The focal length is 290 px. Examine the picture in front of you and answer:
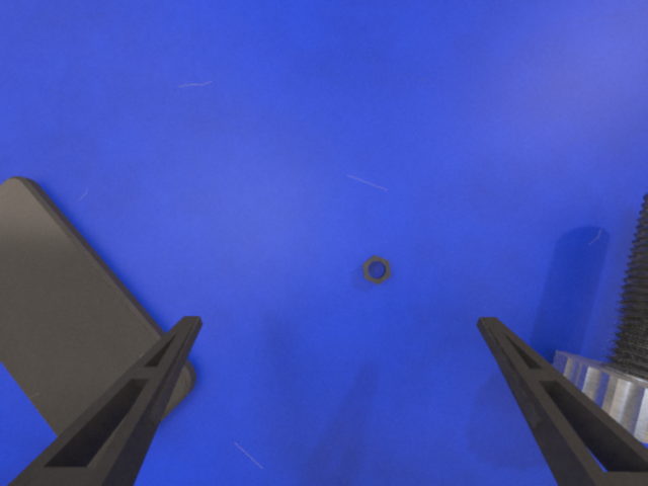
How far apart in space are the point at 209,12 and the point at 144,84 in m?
0.06

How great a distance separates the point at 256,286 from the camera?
0.15 metres

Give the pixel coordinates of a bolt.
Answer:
(631, 348)

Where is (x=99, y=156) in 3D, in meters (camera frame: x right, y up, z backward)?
(-0.130, 0.050, -0.168)

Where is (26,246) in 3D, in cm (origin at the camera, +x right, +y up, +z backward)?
(-16.4, -0.2, -16.0)

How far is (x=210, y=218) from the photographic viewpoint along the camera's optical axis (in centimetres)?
15.9

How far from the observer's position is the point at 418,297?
14.5 cm

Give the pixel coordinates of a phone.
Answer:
(66, 312)

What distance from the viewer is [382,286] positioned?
147 millimetres

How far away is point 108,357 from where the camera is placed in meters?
0.15

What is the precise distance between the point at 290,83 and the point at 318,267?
101 millimetres

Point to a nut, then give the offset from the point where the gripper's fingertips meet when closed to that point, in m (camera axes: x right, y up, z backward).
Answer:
(385, 273), offset (0.024, 0.012, -0.039)

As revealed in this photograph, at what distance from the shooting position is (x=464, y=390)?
14.1cm

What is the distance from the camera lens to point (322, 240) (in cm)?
15.2

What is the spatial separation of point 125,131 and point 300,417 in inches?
7.30

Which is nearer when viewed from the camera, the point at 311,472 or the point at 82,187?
the point at 311,472

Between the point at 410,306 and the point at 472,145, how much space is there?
0.09 m

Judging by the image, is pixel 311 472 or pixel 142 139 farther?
pixel 142 139

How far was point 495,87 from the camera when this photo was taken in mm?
147
